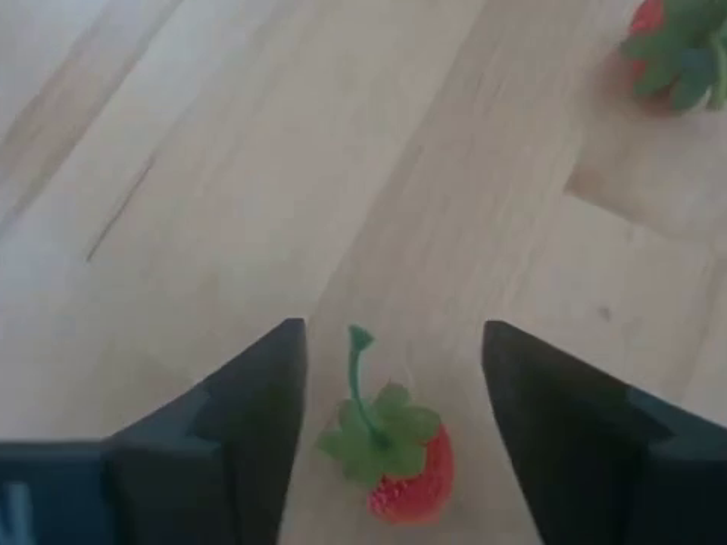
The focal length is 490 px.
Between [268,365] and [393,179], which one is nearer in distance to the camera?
[268,365]

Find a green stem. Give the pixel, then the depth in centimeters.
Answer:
[355, 370], 12.6 centimeters

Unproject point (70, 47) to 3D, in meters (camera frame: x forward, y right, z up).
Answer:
(0.156, -0.096, 0.074)

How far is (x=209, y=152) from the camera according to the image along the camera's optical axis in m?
0.145

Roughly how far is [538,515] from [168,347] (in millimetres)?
95

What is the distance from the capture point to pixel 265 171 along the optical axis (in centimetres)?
14.3

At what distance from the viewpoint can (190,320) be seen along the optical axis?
5.15 inches

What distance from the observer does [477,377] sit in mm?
127

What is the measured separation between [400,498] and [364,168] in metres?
0.088

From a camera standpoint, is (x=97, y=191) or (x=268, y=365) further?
(x=97, y=191)

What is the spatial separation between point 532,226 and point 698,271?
0.147 feet

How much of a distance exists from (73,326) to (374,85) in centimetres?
11.2

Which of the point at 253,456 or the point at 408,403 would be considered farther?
the point at 408,403

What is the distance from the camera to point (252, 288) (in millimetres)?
134

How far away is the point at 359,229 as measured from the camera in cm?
13.8

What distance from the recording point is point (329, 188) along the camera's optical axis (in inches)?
5.58

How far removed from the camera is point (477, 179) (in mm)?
143

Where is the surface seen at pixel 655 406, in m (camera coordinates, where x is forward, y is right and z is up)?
(0.071, 0.041, -0.019)
